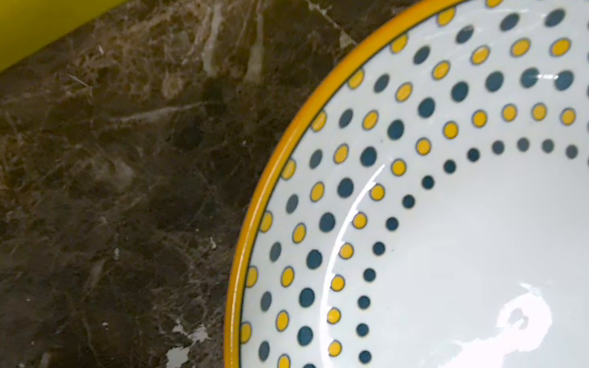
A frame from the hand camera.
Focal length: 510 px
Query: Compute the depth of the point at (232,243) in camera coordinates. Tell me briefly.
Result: It's about 196 mm away.
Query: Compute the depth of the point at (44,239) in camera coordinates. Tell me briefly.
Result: It's about 195 mm away.
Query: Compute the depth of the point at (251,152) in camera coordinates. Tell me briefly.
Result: It's about 197 mm away.
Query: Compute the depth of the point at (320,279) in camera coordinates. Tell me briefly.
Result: It's about 168 mm away.
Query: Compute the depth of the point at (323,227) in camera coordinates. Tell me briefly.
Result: It's about 167 mm away.
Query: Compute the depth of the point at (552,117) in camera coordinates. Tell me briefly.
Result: It's about 177 mm away.
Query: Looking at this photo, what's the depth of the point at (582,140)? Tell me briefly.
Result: 178 mm, roughly.
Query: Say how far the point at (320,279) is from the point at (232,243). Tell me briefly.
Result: Roughly 43 mm in a straight line.
